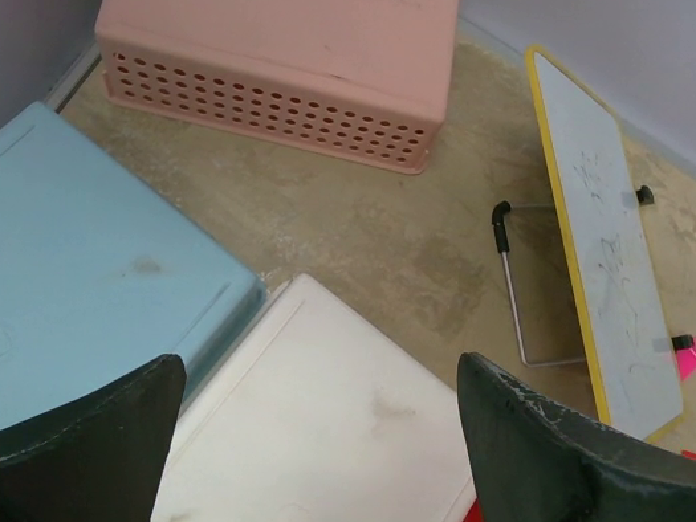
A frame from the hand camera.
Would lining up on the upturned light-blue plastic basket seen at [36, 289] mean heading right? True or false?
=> False
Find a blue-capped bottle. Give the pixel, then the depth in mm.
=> I don't see a blue-capped bottle.
